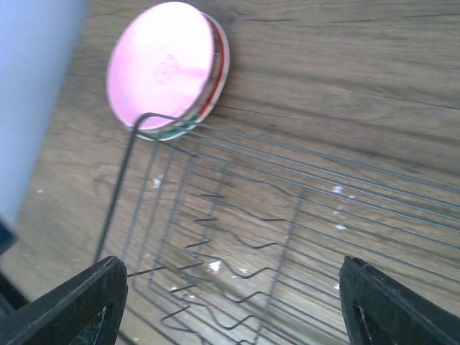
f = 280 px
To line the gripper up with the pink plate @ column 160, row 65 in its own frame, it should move 11.5 cm to the left and 3.8 cm up.
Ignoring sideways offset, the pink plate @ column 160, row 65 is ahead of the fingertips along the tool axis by 40.2 cm.
